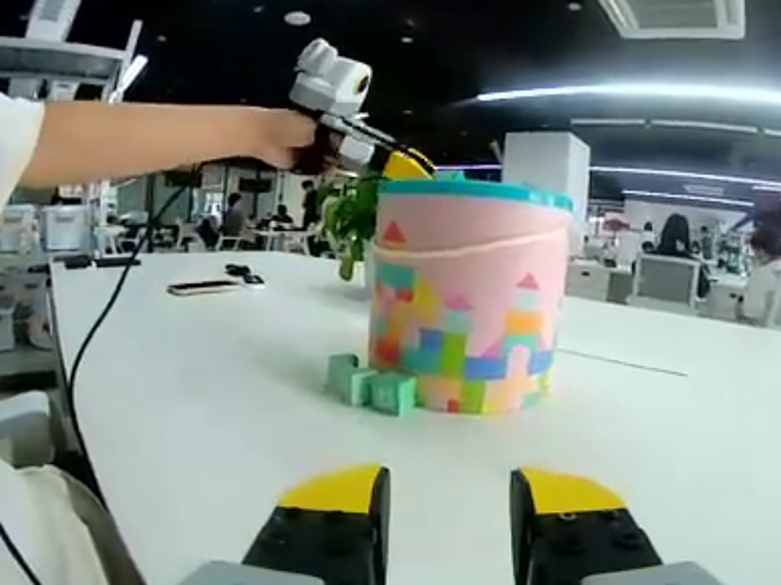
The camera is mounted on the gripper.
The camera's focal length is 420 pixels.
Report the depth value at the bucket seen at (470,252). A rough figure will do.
347 millimetres
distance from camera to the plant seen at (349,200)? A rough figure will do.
838 millimetres
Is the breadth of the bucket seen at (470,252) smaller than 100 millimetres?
no
